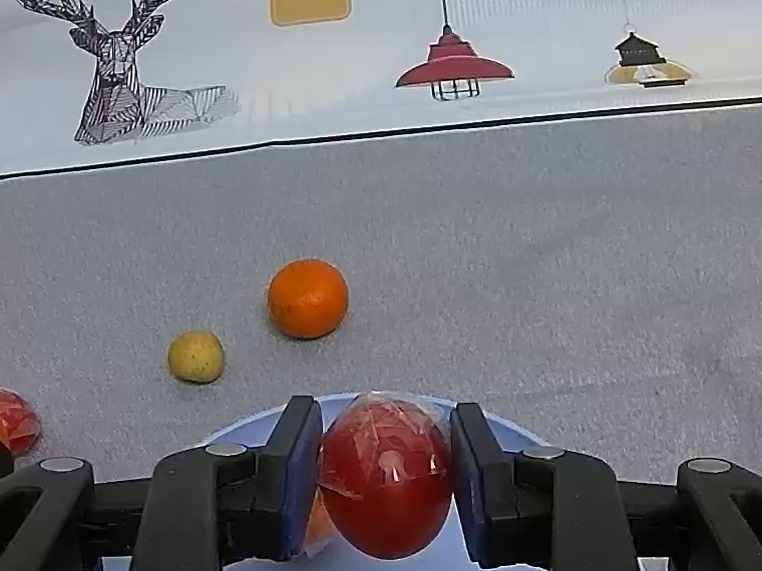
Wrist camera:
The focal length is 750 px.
[request] Does nudging the red fruit located at (x=385, y=454) toward the left edge of the picture mean closing in on the yellow fruit located at (x=196, y=359) sideways?
[reply] yes
[request] An arrow drawn on the photo from the red fruit located at (x=385, y=454) to the yellow fruit located at (x=196, y=359) points which way horizontally, right or left?
[reply] left
[request] If the camera fired its flash, would the small orange located at (x=307, y=296) catch more of that light than the red fruit located at (x=385, y=454)?
[reply] no
